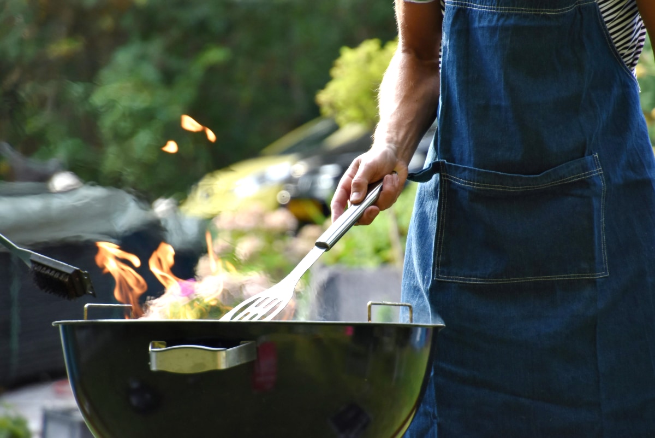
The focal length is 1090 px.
At full length, the grill handle at 199,356 measures close to 0.4 feet.
The estimate for the length of the apron pocket is 0.9 feet.
A straight line from the metal spatula at 287,285 to the apron pocket at 520,223 would be 1.3 feet long.
The apron pocket lies at roughly 5.6 feet from the camera.
